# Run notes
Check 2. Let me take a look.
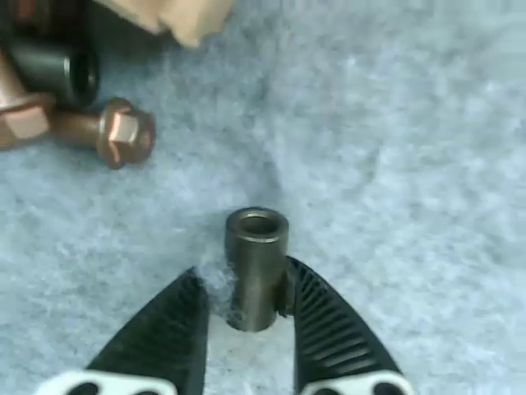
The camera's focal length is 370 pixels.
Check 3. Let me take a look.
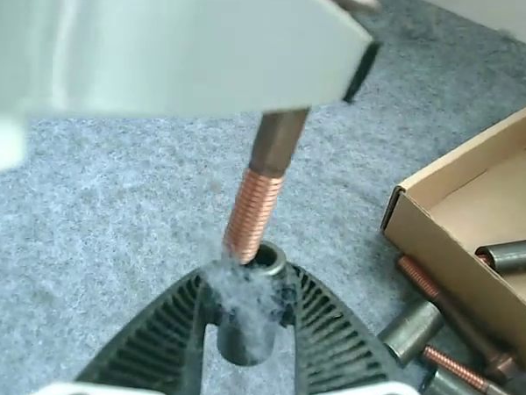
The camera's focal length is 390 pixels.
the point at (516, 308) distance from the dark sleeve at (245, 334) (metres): 0.131
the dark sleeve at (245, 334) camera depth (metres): 0.109
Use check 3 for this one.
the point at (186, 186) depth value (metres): 0.259
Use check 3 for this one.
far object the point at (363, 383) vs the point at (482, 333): point at (482, 333)
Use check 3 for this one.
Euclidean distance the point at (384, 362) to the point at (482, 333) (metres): 0.133
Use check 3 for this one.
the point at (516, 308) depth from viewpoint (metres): 0.170
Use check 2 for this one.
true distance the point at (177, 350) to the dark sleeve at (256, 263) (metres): 0.030
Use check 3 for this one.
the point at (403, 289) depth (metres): 0.211
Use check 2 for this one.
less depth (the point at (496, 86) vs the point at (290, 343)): point at (496, 86)
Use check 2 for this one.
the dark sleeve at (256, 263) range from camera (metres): 0.104
